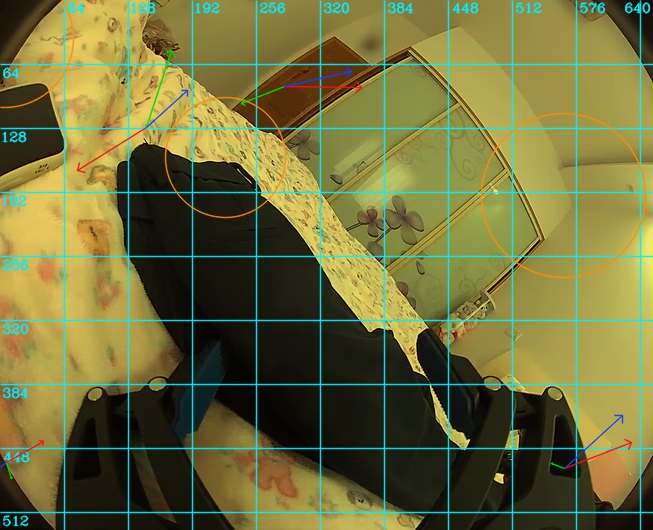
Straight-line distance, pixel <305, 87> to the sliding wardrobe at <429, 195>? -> Pixel <305, 87> and the sliding wardrobe at <429, 195> sit about 6.4 ft from each other.
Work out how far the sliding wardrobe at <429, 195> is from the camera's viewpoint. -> From the lens, the sliding wardrobe at <429, 195> is about 7.0 ft away.
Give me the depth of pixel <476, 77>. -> The distance from the camera to pixel <476, 77> comes out to 5.7 ft.
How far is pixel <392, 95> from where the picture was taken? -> The estimated depth of pixel <392, 95> from the camera is 6.4 ft.
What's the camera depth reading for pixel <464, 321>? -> The photo places pixel <464, 321> at a depth of 6.7 ft.
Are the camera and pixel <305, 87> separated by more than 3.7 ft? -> yes
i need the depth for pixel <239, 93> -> Pixel <239, 93> is at a depth of 8.2 ft.
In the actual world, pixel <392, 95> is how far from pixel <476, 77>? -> From pixel <392, 95> to pixel <476, 77> it is 3.5 ft.
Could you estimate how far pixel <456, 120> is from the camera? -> Pixel <456, 120> lies at roughly 6.4 ft from the camera.
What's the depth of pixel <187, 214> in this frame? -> The camera sees pixel <187, 214> at a depth of 0.4 ft.
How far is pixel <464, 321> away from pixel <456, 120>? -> The distance from pixel <464, 321> to pixel <456, 120> is 6.5 ft.
